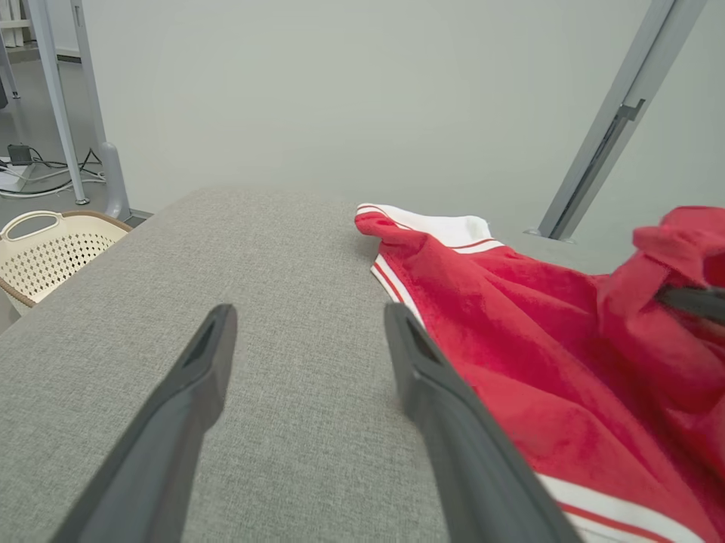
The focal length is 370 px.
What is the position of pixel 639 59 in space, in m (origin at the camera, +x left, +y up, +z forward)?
(-0.434, 0.333, 0.621)

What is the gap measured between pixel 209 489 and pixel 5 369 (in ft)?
0.53

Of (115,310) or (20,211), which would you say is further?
(20,211)

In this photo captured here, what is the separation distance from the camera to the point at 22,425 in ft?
0.56

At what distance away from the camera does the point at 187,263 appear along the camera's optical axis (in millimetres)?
301

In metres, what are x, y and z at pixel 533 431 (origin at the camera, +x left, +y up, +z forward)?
(-0.086, -0.081, 0.191)

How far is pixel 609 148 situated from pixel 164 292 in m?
0.76

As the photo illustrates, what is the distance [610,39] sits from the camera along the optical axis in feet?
2.00

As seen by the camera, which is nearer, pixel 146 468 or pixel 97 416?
pixel 146 468

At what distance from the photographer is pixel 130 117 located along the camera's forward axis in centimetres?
77.8

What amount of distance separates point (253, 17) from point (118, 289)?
60.6 cm

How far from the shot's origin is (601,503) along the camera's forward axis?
0.545 feet

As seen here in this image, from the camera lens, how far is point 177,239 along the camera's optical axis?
1.102 ft

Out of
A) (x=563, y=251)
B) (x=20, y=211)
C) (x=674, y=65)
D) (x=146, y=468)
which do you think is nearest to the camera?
(x=146, y=468)

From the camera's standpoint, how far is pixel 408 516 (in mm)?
169

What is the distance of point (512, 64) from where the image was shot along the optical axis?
64.6 centimetres

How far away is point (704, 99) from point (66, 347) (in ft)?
2.98

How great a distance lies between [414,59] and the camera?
658mm

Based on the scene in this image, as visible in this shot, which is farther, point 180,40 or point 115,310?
point 180,40

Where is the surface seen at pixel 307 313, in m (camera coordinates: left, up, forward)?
(0.040, -0.031, 0.266)

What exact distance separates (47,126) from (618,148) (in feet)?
6.66

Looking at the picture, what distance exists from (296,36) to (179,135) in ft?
1.10

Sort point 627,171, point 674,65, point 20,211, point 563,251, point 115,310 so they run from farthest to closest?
point 20,211
point 627,171
point 674,65
point 563,251
point 115,310
